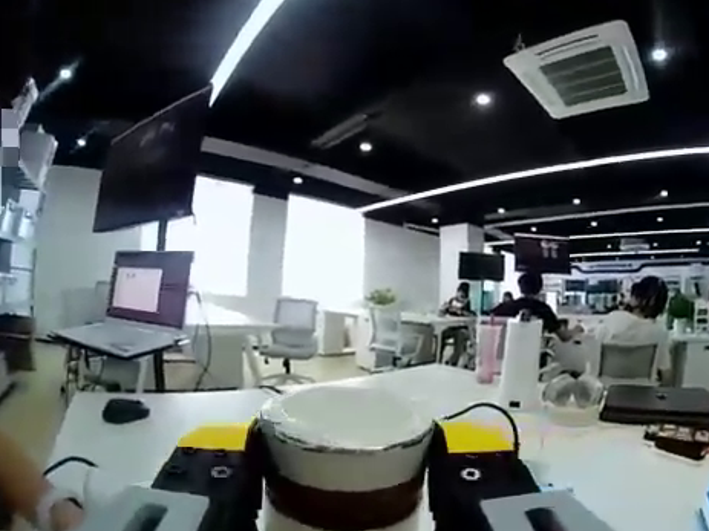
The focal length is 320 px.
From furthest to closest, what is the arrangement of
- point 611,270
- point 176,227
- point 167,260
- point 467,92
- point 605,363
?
point 611,270 > point 176,227 > point 467,92 > point 605,363 > point 167,260

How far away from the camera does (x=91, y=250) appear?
3.11m

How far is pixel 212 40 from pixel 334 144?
2.07 meters

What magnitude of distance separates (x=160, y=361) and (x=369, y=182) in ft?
13.97

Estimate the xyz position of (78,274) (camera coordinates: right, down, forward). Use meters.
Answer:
(-3.452, 0.074, 2.971)

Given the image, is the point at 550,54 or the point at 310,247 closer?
the point at 550,54

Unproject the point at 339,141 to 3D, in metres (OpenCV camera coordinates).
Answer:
(-0.172, -1.490, 3.683)

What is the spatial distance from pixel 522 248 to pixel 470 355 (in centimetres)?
163.5

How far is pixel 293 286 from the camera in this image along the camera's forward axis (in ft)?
15.96

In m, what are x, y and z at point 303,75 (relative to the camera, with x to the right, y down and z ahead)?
(-0.448, -1.771, 2.611)

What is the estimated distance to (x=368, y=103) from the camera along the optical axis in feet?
9.85

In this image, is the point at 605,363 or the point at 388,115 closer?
the point at 605,363

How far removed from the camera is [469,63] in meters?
2.20

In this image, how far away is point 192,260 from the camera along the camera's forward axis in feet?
2.63

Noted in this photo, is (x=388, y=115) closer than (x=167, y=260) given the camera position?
No

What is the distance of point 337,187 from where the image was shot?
209.69 inches

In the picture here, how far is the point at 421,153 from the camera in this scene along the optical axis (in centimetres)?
394.5

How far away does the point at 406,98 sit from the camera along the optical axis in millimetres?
2852

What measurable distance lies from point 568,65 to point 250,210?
4348mm

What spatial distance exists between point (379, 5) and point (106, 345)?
2.47 metres

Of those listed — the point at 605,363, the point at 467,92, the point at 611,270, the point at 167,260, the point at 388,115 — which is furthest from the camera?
the point at 611,270

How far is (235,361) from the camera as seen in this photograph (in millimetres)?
2467

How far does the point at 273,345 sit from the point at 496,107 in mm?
3207
